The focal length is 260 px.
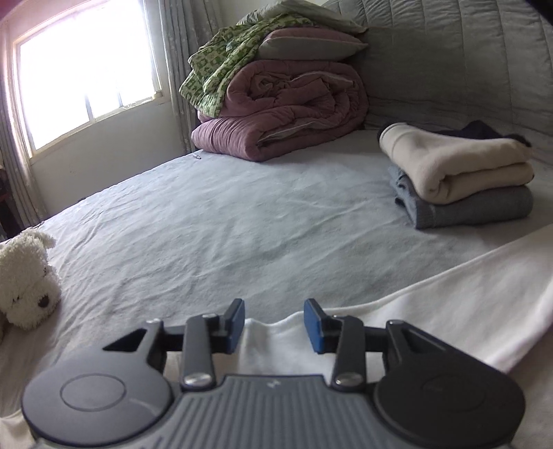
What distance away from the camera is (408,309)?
171mm

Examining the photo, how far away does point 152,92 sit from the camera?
1878 millimetres

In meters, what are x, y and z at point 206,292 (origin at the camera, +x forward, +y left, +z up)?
(0.243, 0.064, -0.048)

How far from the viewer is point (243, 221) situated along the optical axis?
1.198 ft

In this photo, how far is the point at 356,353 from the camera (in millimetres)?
73

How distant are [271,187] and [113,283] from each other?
308mm

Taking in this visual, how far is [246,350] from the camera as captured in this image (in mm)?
165

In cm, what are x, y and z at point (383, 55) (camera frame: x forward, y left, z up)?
(65.6, -38.1, 65.2)

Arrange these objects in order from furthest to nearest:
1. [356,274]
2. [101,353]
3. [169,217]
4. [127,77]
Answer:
[127,77] > [169,217] > [356,274] > [101,353]

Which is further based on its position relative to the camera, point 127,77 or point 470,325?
point 127,77

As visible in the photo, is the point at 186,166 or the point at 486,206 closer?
the point at 486,206

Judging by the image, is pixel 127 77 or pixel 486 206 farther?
pixel 127 77

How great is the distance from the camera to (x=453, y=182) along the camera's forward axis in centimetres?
23.6

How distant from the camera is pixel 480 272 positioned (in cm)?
17.7

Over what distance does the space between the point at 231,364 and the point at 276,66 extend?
31.06 inches

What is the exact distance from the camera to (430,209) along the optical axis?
0.25 meters

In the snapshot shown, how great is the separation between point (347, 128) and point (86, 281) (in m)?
0.83

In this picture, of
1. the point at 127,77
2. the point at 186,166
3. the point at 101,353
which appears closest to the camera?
the point at 101,353

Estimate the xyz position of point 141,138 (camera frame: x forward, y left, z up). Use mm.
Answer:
(1882, 1126, 903)

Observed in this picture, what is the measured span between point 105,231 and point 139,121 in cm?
184.9

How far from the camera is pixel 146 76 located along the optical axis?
1.81m

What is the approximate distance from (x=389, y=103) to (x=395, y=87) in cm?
6.7

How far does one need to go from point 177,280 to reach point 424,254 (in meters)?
0.26
